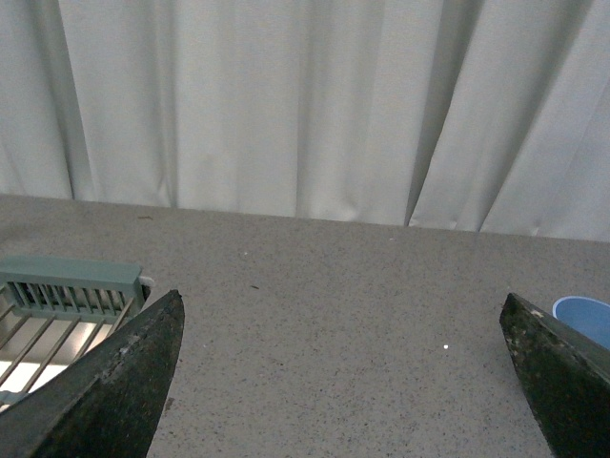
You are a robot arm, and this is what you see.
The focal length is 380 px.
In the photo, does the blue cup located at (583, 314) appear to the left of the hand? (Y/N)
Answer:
N
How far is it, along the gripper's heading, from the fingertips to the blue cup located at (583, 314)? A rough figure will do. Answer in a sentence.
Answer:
Along where the gripper points, the separation between its tips and the blue cup located at (583, 314) is 22 cm.
